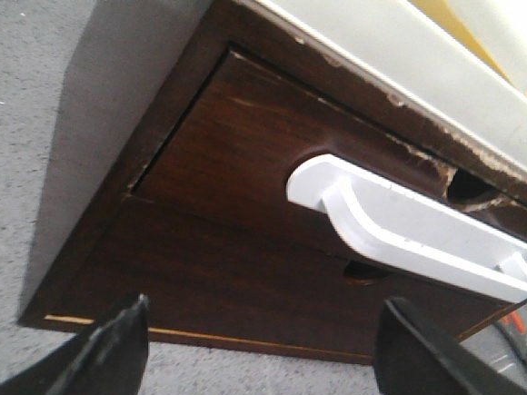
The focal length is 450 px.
1. 5 cm forward along the gripper axis — would that still leave it short of the white handle at pixel x=464, y=263? Format: JSON
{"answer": true}
2. How far should you strafe to line up with the white handle at pixel x=464, y=263, in centimeters? Format: JSON Positive means right.
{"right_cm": 10.7}
